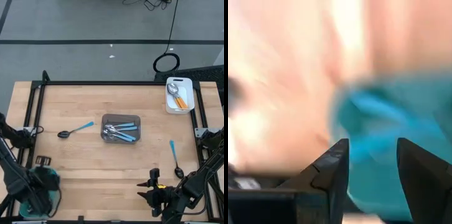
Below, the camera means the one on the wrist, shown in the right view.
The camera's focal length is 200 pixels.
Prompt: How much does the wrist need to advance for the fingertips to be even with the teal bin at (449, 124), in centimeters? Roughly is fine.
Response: About 14 cm, forward only.

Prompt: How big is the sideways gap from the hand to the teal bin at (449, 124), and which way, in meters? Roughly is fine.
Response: That's 0.12 m right.

